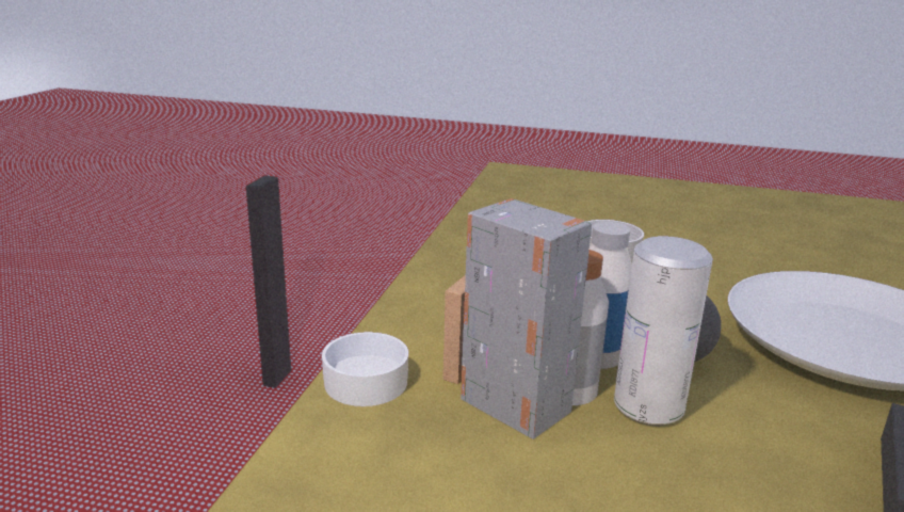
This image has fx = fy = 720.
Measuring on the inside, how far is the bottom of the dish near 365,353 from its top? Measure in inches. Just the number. 0.8
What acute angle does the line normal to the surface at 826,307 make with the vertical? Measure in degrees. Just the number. 2
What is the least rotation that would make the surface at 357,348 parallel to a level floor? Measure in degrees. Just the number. 89
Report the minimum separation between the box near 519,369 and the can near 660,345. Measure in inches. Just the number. 1.4
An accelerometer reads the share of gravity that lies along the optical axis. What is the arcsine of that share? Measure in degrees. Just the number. 23
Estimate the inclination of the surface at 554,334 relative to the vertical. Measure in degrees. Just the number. 0
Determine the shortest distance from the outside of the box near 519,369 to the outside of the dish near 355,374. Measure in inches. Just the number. 1.8
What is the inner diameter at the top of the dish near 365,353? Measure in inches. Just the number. 2.5
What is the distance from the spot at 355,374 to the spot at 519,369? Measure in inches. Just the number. 4.9
